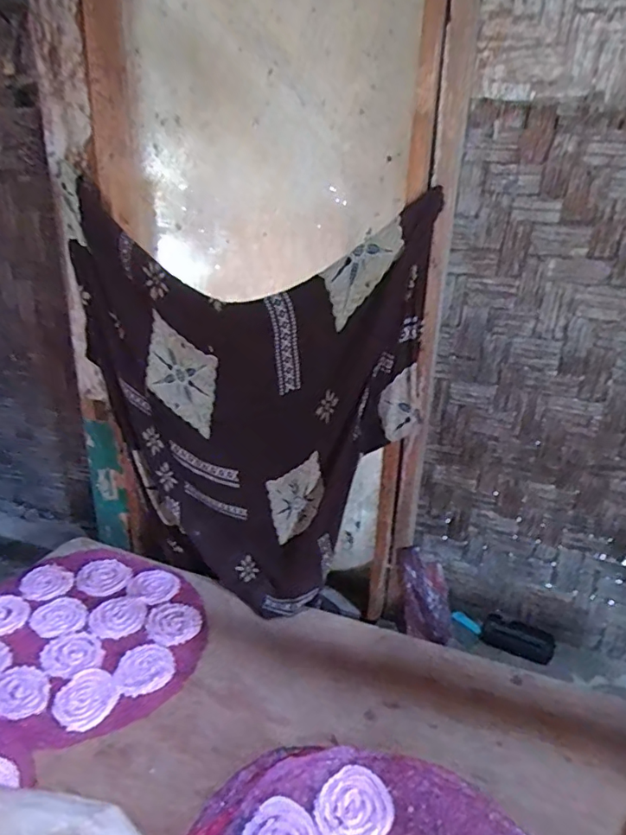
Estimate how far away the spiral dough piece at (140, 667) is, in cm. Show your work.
Edge pixels: (114, 672), (175, 671)
Actual span ≈ 8.0 cm
Span in pixels = sqrt((175 - 114)^2 + (672 - 671)^2) = 61 px
Focal length ≈ 530 px
Depth = focal length * actual span / span in pixels = 530 * 8.0 / 61 = 69.5 cm
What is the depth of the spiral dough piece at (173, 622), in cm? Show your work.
Edge pixels: (144, 624), (202, 624)
Actual span ≈ 8.5 cm
Span in pixels = 202 - 144 = 58 px
Depth = focal length * actual span / span in pixels = 530 * 8.5 / 58 = 77.7 cm
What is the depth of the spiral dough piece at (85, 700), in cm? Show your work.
Edge pixels: (60, 725), (111, 675)
Actual span ≈ 8.8 cm
Span in pixels = sqrt((111 - 60)^2 + (725 - 675)^2) = 71 px
Depth = focal length * actual span / span in pixels = 530 * 8.8 / 71 = 65.7 cm
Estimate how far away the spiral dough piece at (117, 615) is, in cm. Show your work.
Edge pixels: (89, 629), (147, 607)
Actual span ≈ 9.2 cm
Span in pixels = sqrt((147 - 89)^2 + (629 - 607)^2) = 62 px
Depth = focal length * actual span / span in pixels = 530 * 9.2 / 62 = 78.6 cm
